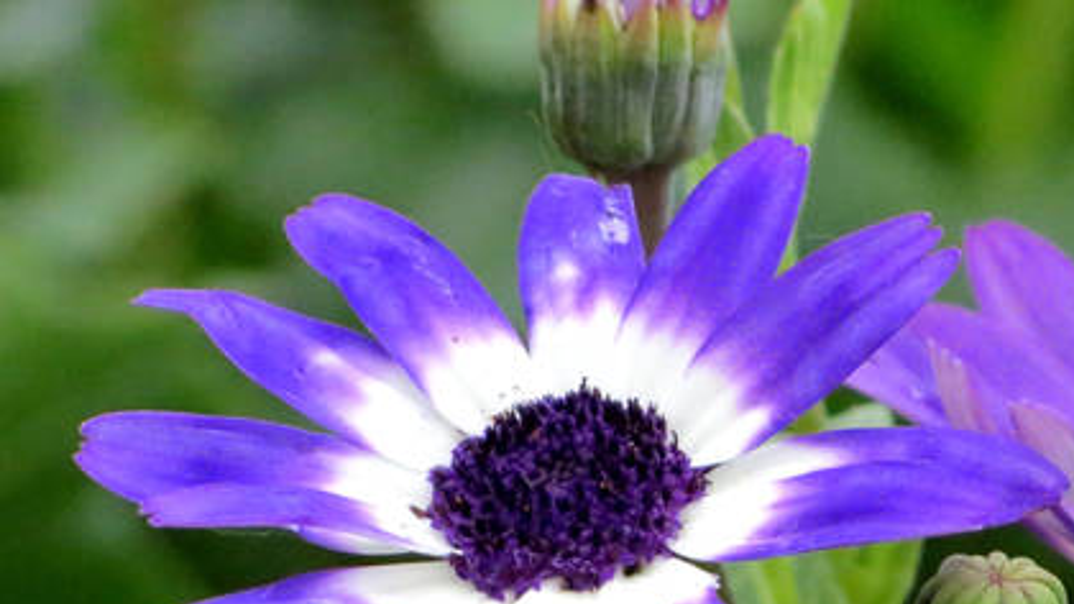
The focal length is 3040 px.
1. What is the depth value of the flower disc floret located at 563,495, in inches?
6.1
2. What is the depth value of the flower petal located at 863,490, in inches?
5.4
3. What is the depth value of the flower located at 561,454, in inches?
6.1
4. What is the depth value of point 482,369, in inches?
6.3
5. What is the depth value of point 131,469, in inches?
5.8
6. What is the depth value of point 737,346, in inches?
5.9
